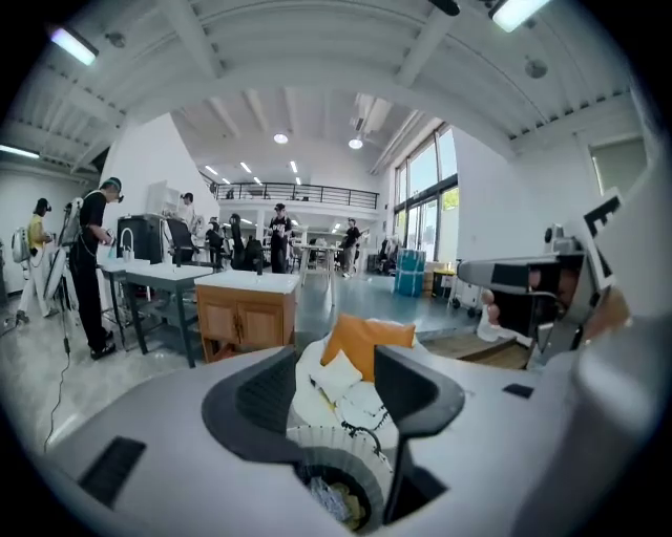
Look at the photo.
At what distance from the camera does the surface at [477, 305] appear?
approx. 1.76 metres
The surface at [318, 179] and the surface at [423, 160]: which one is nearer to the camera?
the surface at [423, 160]
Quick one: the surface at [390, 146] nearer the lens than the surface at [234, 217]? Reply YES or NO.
NO
